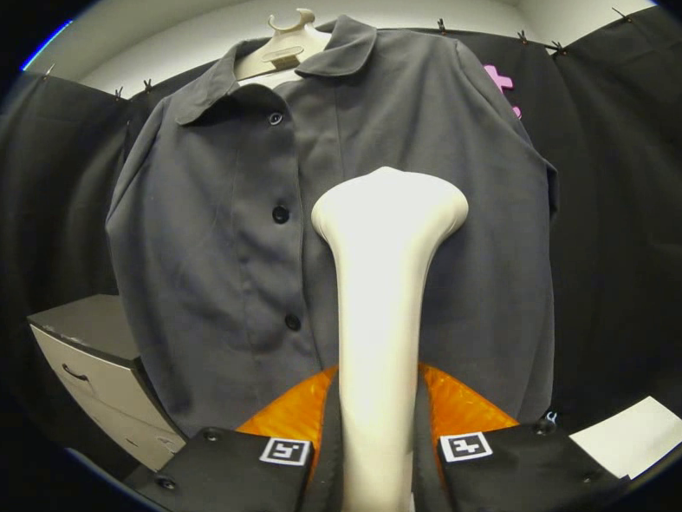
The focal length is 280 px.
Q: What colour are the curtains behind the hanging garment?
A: The curtains are black.
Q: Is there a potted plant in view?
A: No, there isn't.
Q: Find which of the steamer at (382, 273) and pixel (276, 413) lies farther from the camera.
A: The steamer at (382, 273).
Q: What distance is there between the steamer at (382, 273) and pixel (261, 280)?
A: 0.129 meters.
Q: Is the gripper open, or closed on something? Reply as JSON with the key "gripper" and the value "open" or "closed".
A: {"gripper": "closed"}
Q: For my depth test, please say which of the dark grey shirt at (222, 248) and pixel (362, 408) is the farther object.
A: The dark grey shirt at (222, 248).
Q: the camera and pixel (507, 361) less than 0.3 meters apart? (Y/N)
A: Y.
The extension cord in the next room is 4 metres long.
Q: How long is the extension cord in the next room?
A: The extension cord is 4 metres long.
